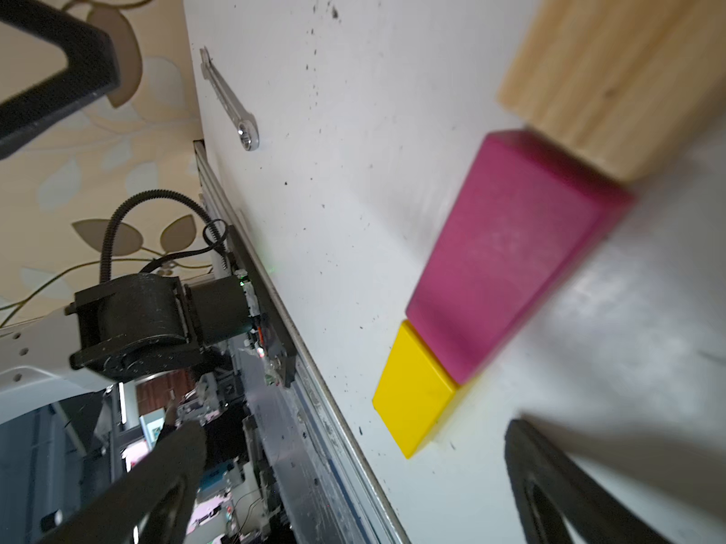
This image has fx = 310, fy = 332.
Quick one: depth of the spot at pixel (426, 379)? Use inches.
Roughly 4.1 in from the viewpoint.
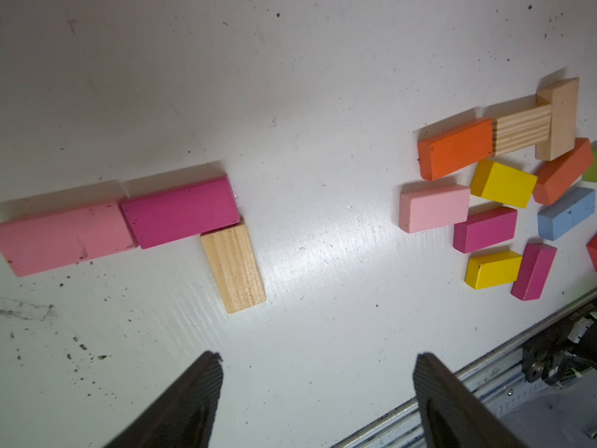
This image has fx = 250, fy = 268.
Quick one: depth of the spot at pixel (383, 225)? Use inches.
Roughly 8.2 in from the viewpoint.
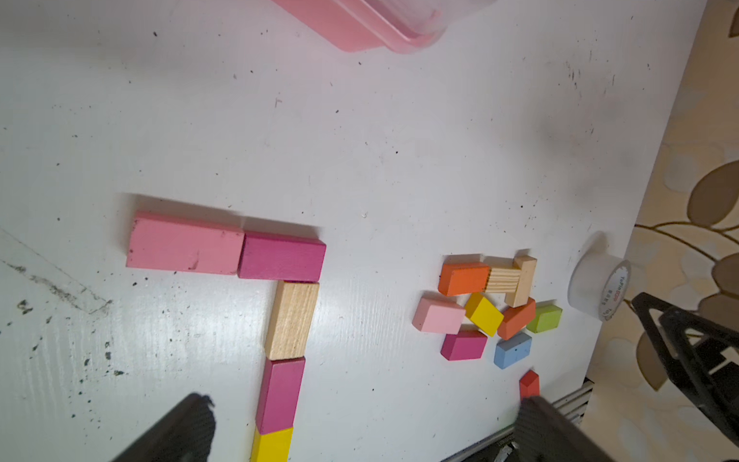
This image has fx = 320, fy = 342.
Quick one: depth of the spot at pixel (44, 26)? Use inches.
Roughly 6.0 in from the viewpoint.
